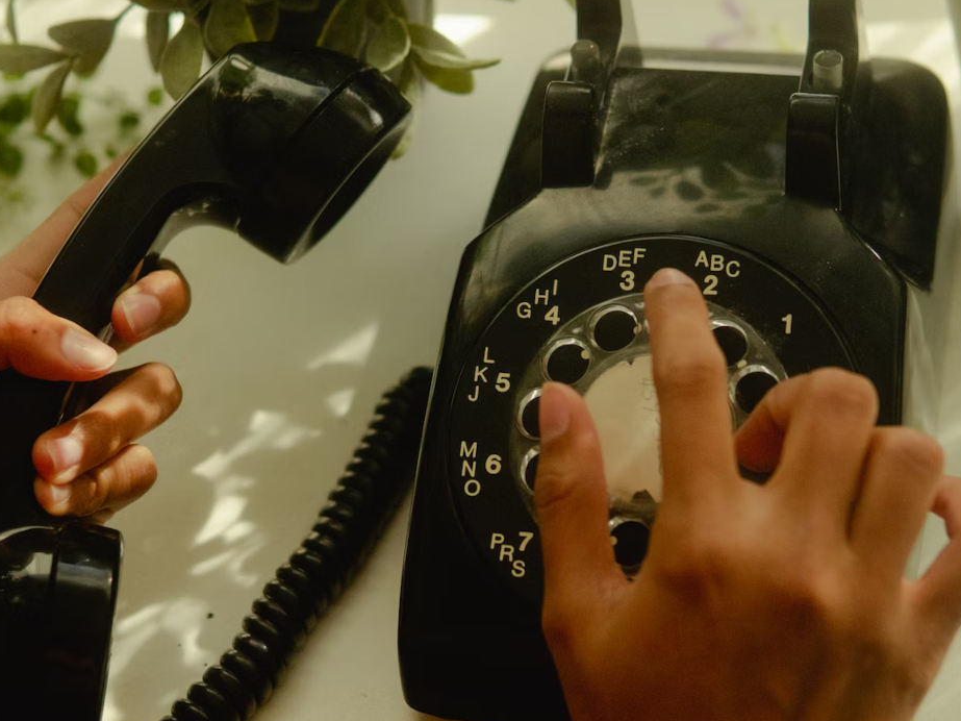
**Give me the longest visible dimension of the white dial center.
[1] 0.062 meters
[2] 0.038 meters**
[2] 0.038 meters

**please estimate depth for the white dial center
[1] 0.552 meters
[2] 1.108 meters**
[1] 0.552 meters

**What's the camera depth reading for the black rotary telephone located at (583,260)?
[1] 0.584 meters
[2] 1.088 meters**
[1] 0.584 meters

